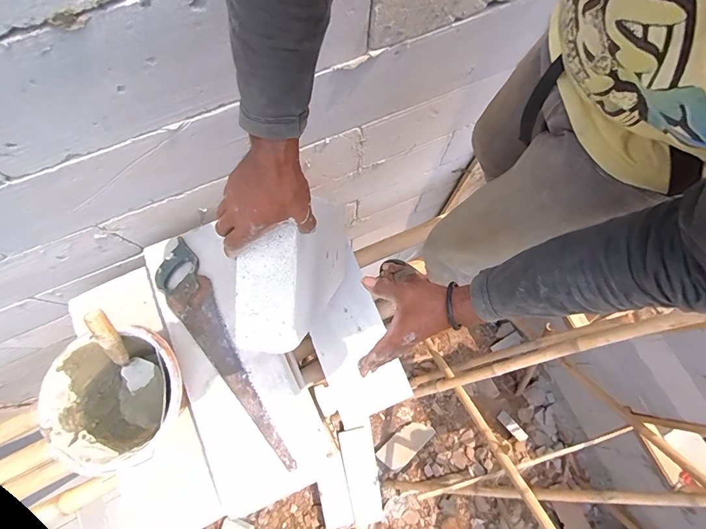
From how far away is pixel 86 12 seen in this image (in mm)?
398

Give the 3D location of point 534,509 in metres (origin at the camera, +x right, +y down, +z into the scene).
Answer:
(0.894, 1.205, 1.810)

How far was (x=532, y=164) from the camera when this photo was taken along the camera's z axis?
1.588ft

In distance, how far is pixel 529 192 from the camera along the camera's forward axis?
47.3cm

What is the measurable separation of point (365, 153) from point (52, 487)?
49.33 inches

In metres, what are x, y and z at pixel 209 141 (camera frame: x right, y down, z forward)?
(-0.262, -0.225, 0.672)

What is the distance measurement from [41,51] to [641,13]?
22.04 inches

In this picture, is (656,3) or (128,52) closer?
(656,3)

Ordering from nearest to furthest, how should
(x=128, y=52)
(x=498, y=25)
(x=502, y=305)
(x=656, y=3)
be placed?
(x=656, y=3) < (x=502, y=305) < (x=128, y=52) < (x=498, y=25)

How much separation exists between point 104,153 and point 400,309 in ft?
1.766

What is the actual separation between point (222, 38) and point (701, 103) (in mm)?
516

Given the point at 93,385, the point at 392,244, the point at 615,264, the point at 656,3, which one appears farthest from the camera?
the point at 392,244

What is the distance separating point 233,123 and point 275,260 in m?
0.352

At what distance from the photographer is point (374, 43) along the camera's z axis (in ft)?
2.008

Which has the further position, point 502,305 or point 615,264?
point 502,305

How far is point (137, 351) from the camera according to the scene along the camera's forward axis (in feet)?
2.715

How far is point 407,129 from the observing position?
0.943 metres

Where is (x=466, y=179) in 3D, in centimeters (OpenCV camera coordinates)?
(44.8, -33.8, 145.2)

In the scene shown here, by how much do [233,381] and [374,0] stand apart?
0.731 m

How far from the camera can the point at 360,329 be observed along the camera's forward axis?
1025mm

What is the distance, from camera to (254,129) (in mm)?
334

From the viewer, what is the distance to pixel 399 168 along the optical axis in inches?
45.07

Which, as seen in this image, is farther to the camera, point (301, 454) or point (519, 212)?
point (301, 454)
